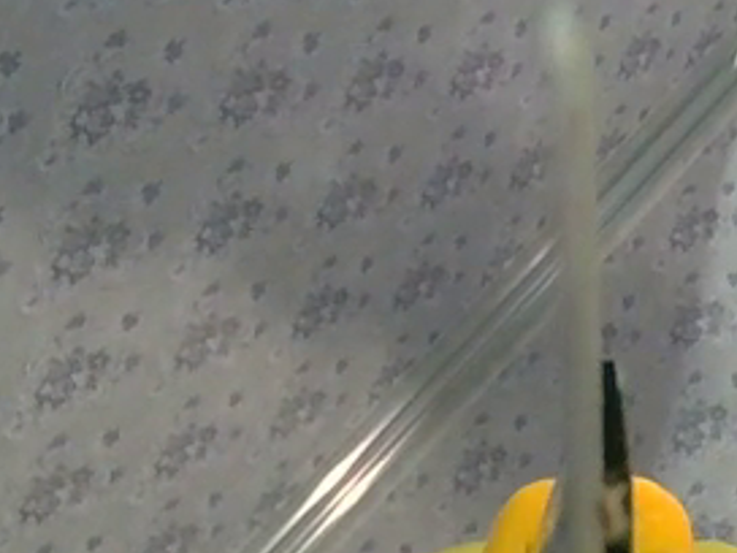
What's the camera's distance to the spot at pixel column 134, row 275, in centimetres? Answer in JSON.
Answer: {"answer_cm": 67.6}
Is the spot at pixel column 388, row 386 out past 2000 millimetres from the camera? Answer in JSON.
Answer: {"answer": false}
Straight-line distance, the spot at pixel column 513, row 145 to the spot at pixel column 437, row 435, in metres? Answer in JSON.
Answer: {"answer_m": 0.241}
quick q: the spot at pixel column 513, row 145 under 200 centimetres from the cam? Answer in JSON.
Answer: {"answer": true}
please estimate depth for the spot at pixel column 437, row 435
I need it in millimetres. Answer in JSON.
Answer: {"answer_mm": 869}
